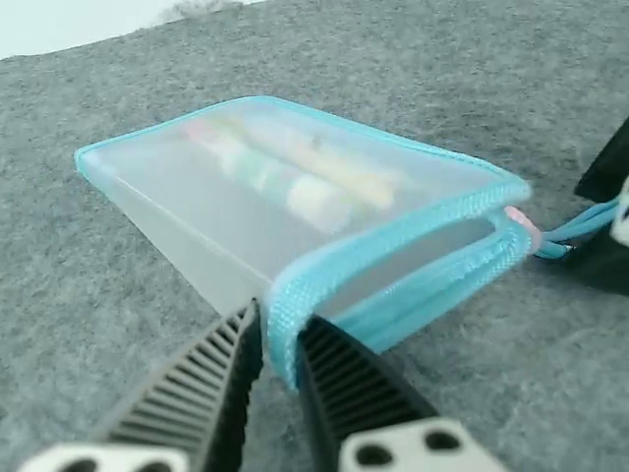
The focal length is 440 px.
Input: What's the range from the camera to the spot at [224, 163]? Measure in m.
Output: 0.228 metres
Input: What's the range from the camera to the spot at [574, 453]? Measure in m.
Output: 0.161 metres
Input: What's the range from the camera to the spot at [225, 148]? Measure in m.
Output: 0.239 metres
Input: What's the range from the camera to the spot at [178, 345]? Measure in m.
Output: 0.199 metres
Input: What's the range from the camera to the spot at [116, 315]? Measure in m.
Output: 0.211 metres
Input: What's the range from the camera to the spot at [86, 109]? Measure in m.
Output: 0.323 metres
